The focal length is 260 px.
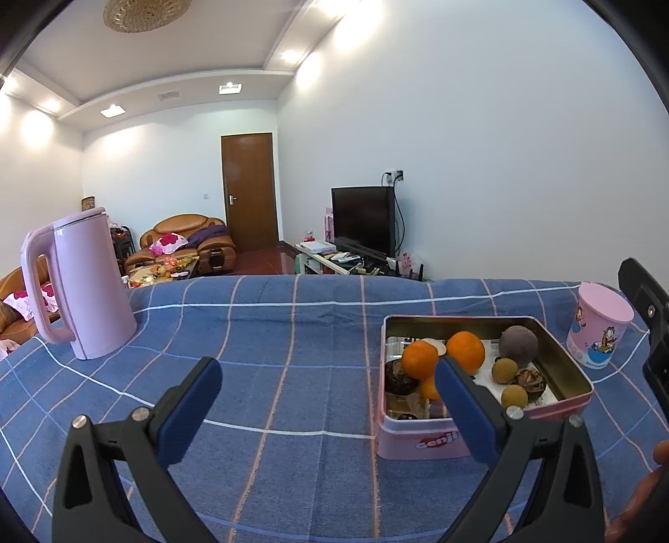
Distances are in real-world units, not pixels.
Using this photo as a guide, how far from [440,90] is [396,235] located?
0.99 meters

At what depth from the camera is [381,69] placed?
1.32 meters

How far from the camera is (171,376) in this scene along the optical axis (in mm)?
245

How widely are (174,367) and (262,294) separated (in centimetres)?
15.4

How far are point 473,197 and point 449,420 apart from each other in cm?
124.0

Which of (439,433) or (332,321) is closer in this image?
(439,433)

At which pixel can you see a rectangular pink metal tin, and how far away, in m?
(418, 443), 0.144 m

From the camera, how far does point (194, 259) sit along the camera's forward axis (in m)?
2.16

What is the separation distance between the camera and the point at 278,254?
397.1cm

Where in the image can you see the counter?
(293, 376)

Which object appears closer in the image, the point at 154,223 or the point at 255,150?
the point at 154,223

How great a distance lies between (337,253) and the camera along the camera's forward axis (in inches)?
78.40

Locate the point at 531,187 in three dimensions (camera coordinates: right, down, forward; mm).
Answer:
(855, -410, 757)

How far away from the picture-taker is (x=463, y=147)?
1.02 metres

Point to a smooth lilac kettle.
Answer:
(84, 284)

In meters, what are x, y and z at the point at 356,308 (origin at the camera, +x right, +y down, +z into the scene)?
(0.037, 0.029, 0.317)

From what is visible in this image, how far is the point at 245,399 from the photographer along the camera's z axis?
22.3 centimetres

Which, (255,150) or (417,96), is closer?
(417,96)

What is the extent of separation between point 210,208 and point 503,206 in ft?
13.14

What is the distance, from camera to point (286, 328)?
316 millimetres
